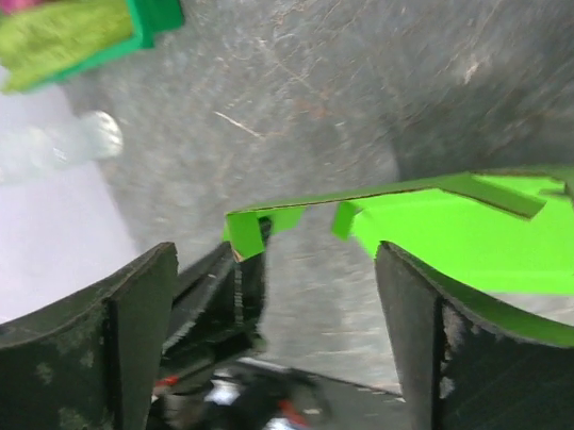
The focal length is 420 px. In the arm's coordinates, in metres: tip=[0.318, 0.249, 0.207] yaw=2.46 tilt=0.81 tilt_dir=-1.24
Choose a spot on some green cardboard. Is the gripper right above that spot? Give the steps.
Green cardboard: at (535, 229)
Going straight down, the gripper lands at: (467, 128)
Gap right in the image ≈ 0.058 m
Gap up in the image ≈ -0.047 m
Image right, in the arm's axes = (cos(yaw), sin(yaw)) = (cos(2.46), sin(2.46)) = (-0.777, 0.630)
Image up, in the arm's axes = (-sin(yaw), cos(yaw)) = (-0.630, -0.777)
Move = gap right × image right + gap up × image up = 0.058 × (-0.777, 0.630) + (-0.047) × (-0.630, -0.777) = (-0.015, 0.073) m
New position = tip + move = (0.318, 0.249) + (-0.015, 0.073) = (0.303, 0.322) m
Length of the move = √((-0.015)² + 0.073²) = 0.075 m
Lined up (within 0.02 m)? 0.075 ≥ 0.02, so no
